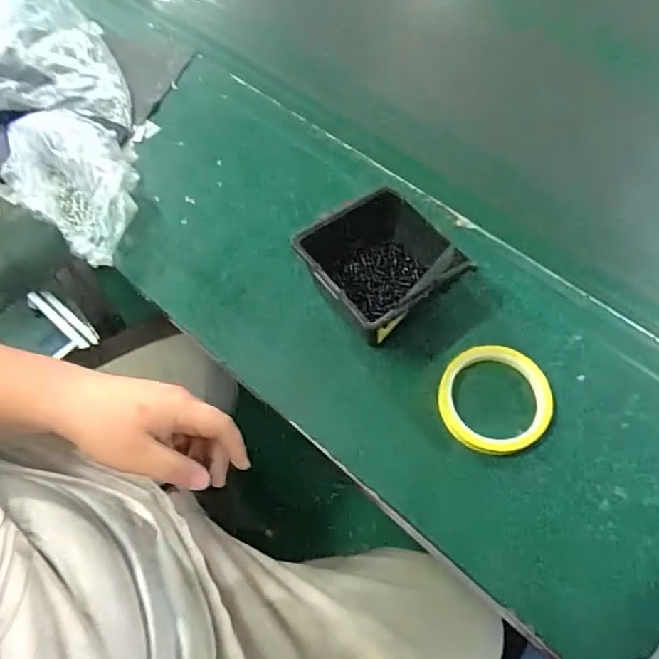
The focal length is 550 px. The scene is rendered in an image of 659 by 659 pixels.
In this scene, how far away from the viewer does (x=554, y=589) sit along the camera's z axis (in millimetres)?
401

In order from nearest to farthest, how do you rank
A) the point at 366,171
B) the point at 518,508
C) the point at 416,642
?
1. the point at 518,508
2. the point at 416,642
3. the point at 366,171

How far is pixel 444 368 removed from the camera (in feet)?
1.599

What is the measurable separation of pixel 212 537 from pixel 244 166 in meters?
0.399

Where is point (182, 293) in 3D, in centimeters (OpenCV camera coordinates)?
(-14.4, -3.5, 53.7)

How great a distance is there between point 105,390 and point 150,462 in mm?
65

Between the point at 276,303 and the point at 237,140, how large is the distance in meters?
0.233

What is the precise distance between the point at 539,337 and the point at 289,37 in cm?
107.9

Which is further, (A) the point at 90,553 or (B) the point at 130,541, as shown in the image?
(B) the point at 130,541

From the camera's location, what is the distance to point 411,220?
52.6 cm

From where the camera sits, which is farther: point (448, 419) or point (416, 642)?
point (416, 642)

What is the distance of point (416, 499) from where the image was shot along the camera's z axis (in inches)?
17.12

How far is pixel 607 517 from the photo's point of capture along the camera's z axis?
0.428m

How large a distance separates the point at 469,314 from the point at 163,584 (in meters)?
0.351

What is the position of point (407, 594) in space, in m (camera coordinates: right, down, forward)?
(0.080, 0.273, 0.566)

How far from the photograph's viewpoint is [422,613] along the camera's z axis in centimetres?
54.8

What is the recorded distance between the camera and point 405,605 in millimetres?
556

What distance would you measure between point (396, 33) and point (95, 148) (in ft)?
2.427

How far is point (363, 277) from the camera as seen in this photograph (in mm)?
534

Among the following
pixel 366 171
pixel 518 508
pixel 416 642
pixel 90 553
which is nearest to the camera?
pixel 90 553

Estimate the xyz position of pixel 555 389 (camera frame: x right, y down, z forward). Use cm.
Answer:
(19.8, 5.3, 48.0)

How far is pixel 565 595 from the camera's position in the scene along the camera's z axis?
399mm

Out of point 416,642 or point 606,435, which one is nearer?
point 606,435
